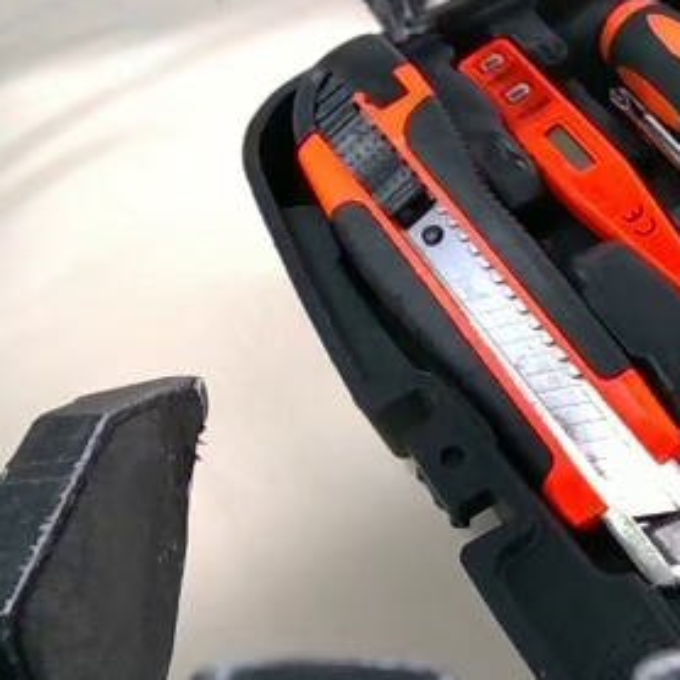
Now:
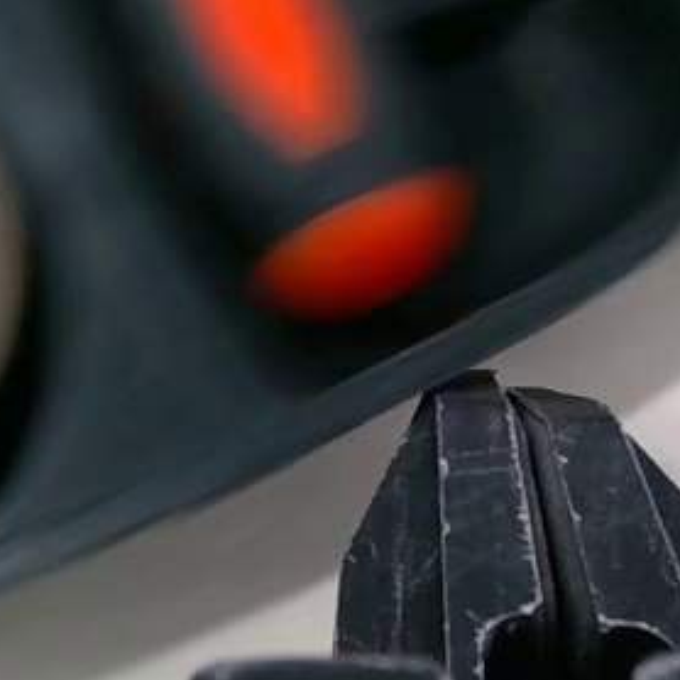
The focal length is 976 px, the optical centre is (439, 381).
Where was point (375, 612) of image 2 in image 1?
on the gripper
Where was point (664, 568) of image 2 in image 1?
on the gripper
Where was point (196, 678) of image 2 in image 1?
on the gripper
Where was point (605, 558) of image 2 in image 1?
on the gripper
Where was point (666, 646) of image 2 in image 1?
on the gripper
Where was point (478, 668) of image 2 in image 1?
on the gripper
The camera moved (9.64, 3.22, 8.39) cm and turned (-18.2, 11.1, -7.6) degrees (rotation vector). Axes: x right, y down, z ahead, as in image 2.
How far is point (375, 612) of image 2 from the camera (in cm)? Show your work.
Same point in image 1: it moves with the camera, so can't triangulate
Depth ~ 7.1 cm
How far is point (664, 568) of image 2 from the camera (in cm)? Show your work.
Same point in image 1: it moves with the camera, so can't triangulate
Depth ~ 7.1 cm
